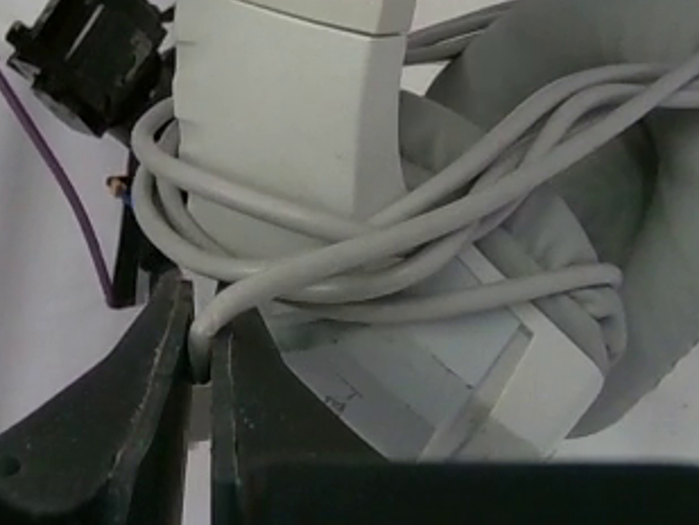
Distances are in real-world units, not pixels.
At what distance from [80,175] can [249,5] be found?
1.839 ft

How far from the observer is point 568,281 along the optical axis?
0.555ft

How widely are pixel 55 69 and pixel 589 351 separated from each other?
1.291 ft

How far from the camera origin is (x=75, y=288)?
0.602m

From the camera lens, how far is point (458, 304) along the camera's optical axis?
15.9 cm

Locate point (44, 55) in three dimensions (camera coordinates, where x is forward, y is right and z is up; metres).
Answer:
(0.478, -0.172, 0.117)

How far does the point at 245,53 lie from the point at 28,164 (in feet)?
2.074

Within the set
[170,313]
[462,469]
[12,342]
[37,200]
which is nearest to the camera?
[462,469]

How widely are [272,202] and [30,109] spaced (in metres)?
0.687

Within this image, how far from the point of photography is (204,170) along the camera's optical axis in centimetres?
15.3

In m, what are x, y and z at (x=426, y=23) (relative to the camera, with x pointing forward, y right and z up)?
(0.528, 0.045, 0.142)

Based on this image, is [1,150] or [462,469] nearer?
[462,469]

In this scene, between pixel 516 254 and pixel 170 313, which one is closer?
pixel 170 313

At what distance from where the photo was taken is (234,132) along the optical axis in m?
0.150

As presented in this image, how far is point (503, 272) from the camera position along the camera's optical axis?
16.7 centimetres

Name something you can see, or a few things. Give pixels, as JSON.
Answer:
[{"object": "thin grey cable", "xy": [516, 152]}]

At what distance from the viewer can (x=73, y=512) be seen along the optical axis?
1.66 inches

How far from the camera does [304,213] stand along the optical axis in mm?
146
